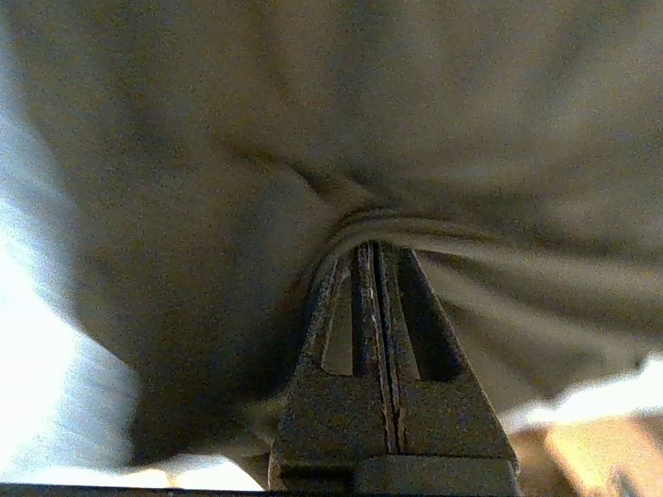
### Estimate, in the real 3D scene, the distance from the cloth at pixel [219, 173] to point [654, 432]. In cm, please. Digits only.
149.4

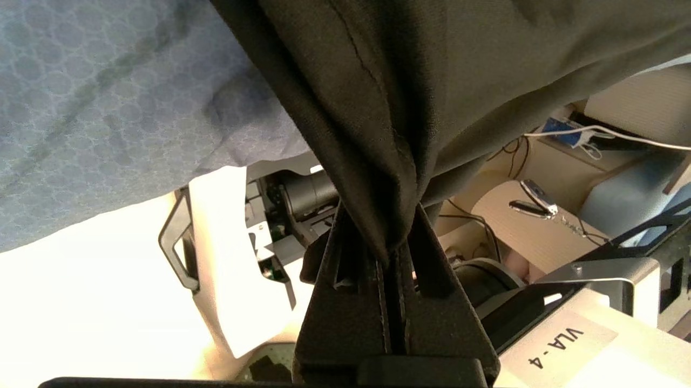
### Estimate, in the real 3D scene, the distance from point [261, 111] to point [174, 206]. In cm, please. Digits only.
46.9

